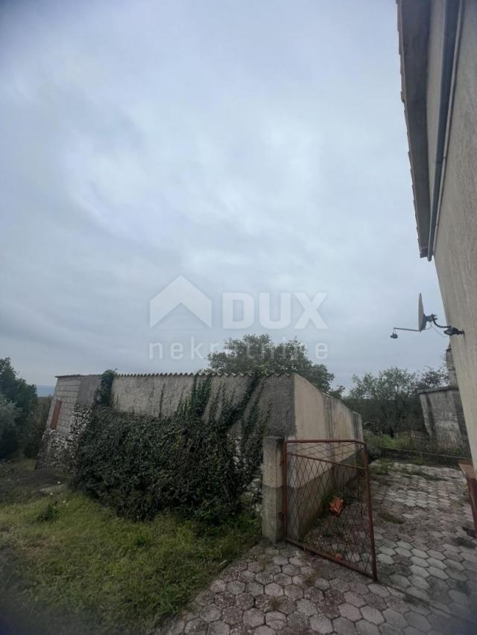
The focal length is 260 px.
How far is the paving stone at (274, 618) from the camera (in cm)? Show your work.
Endpoints: (265, 619), (286, 619)
True span ≈ 19.9 cm
Span in the image = 286 − 265 = 21 px
Distance from the camera = focal length × true span / span in the image = 260 × 19.9 / 21 = 246.4 cm
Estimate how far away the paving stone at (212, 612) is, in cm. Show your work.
Endpoints: (206, 620), (218, 609)
True span ≈ 16.6 cm
Span in the image = √((218 − 206)² + (620 − 609)²) = 16 px
Distance from the camera = focal length × true span / span in the image = 260 × 16.6 / 16 = 269.8 cm
